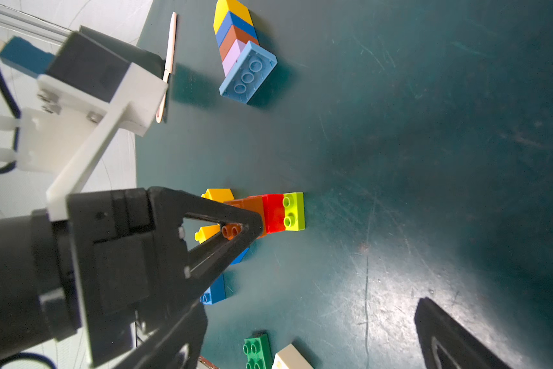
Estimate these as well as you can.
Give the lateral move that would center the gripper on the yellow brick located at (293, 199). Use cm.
Left: 1.1 cm
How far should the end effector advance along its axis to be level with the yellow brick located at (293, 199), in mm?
110 mm
